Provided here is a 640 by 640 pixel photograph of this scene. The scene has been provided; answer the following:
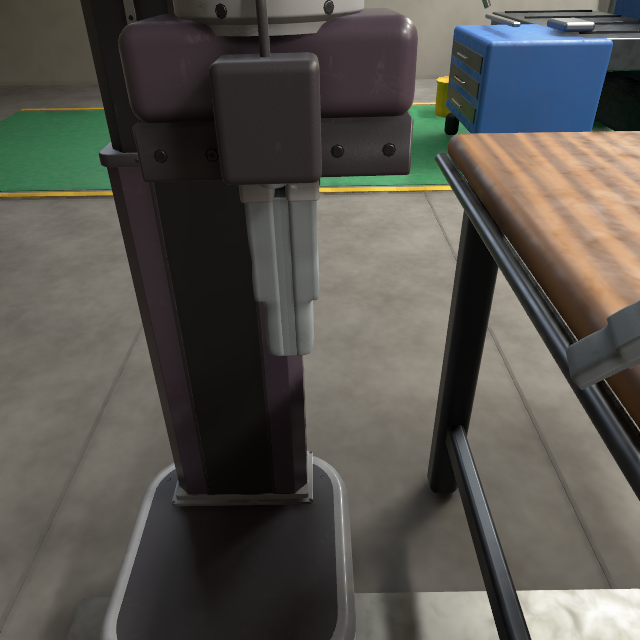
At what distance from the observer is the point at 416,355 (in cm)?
182.7

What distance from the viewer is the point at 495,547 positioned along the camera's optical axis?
962 mm

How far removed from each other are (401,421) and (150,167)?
4.749 feet

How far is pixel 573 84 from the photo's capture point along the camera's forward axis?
10.270 ft

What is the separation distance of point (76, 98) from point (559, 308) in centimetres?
592.0

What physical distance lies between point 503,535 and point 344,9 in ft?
4.27

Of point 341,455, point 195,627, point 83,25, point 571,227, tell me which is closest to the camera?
point 571,227

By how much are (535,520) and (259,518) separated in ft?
2.24

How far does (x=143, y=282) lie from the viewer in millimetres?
783

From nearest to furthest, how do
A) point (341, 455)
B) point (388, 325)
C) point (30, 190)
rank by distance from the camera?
1. point (341, 455)
2. point (388, 325)
3. point (30, 190)

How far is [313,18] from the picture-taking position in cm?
16.6

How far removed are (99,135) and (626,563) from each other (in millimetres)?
4262

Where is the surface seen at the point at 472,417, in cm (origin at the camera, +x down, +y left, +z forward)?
(28.0, -43.8, 157.7)

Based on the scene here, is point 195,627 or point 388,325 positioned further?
point 388,325

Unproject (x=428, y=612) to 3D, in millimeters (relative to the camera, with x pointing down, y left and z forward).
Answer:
(587, -218, 1102)

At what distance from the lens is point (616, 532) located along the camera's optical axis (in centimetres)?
125.7

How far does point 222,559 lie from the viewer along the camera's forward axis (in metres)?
0.94

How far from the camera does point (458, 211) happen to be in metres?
2.86

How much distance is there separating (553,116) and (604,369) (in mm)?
3405

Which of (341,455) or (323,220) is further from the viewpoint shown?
(323,220)

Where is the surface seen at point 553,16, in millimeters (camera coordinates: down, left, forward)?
(-2227, -1713, 4030)

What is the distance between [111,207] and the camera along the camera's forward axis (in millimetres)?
2968

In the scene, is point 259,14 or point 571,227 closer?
point 259,14
